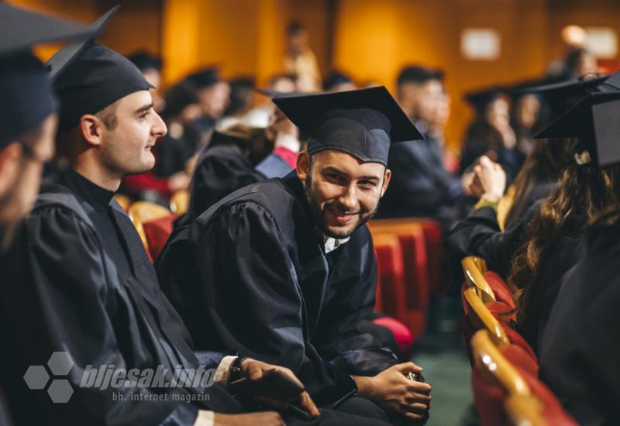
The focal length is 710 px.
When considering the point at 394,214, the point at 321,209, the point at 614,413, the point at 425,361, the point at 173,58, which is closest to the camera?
the point at 614,413

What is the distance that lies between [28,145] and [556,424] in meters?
1.08

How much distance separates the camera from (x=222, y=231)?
2.12m

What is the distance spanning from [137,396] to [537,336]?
1132 mm

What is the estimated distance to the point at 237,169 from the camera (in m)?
3.52

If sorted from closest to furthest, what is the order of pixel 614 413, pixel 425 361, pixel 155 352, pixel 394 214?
pixel 614 413 < pixel 155 352 < pixel 425 361 < pixel 394 214

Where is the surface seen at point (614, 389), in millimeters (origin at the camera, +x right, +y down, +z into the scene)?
(597, 345, 1395)

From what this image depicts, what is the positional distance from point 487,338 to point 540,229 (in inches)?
26.0

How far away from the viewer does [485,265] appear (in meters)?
2.62

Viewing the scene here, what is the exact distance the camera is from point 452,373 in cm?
439

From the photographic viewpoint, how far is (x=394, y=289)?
4207 mm

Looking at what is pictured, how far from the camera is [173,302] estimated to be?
217 centimetres

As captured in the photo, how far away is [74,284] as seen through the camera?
160cm

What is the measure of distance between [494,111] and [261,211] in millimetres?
4950

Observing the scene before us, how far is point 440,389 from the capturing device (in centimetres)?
404

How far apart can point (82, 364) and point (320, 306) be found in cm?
90

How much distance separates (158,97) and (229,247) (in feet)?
22.3

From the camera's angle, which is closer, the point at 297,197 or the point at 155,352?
the point at 155,352

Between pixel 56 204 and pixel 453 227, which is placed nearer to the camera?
pixel 56 204

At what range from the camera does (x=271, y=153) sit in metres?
3.30

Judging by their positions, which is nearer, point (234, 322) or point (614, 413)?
point (614, 413)

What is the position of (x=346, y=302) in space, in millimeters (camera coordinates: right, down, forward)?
(130, 316, 2514)

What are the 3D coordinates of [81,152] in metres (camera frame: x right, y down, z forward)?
(-0.60, -0.16, 1.87)
